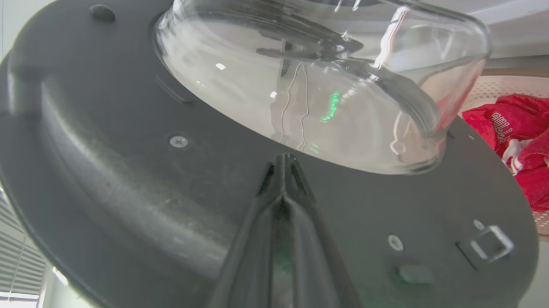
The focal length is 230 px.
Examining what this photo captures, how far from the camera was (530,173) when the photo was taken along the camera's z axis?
376 millimetres

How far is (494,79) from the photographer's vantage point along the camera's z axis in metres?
0.377

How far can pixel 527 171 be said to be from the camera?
14.79 inches

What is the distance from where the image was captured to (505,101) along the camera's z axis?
0.431m

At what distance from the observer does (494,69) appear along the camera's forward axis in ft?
1.211

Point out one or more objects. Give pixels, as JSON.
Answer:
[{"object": "glass bowl", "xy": [309, 74]}]

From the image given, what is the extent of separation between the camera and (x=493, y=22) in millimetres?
291

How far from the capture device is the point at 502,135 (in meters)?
0.415
